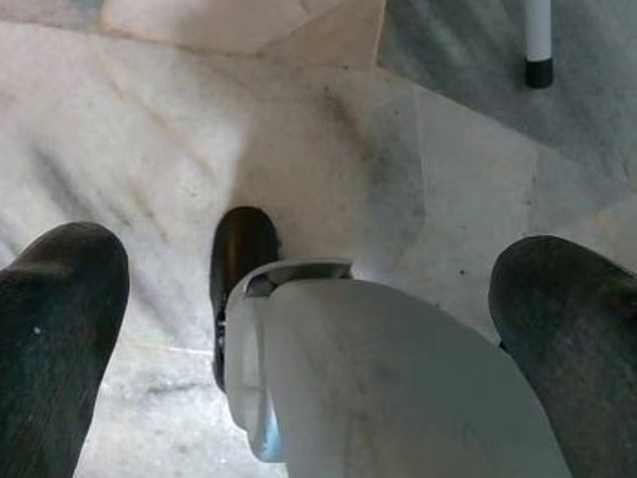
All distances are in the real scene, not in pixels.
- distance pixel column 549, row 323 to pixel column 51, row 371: 7 centimetres
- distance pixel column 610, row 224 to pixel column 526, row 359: 66 centimetres
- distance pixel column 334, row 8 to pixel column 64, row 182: 33 centimetres
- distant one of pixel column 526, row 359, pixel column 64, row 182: pixel column 64, row 182
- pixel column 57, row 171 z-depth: 60 centimetres
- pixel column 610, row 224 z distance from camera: 69 centimetres
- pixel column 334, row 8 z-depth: 63 centimetres
